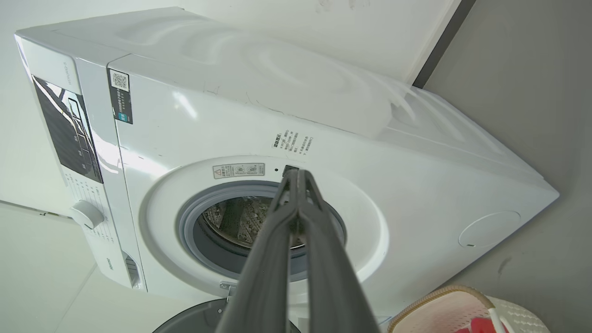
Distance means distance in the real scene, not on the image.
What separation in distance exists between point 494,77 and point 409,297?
2.041 feet

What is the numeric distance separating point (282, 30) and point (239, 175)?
606 mm

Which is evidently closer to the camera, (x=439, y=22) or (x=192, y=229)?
(x=192, y=229)

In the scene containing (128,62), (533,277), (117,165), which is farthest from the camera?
(533,277)

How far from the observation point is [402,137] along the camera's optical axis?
1.118 feet

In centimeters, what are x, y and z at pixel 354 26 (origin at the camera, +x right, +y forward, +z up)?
(19.6, 75.2, 45.2)

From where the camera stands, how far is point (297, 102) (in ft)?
1.066

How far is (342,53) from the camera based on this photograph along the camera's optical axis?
0.801m

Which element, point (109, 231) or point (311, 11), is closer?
point (109, 231)

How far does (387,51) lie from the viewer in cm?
79.8

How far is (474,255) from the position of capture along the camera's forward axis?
18.77 inches

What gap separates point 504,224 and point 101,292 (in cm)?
163.3

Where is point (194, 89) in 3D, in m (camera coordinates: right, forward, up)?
(-0.117, 0.267, 0.086)

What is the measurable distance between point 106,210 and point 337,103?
1.471ft

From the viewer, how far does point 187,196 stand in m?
0.394

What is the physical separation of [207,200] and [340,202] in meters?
0.232

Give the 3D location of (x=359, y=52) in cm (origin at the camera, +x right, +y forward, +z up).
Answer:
(22.8, 80.0, 38.9)

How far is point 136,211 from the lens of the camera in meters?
0.396

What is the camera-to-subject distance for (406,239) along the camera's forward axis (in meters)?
0.434

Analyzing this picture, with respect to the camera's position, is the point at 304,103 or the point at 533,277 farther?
the point at 533,277

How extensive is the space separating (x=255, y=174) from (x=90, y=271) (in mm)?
1402

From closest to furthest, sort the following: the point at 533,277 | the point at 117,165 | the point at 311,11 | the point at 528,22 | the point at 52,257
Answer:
the point at 117,165 → the point at 533,277 → the point at 528,22 → the point at 311,11 → the point at 52,257

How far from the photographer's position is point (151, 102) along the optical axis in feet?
0.901
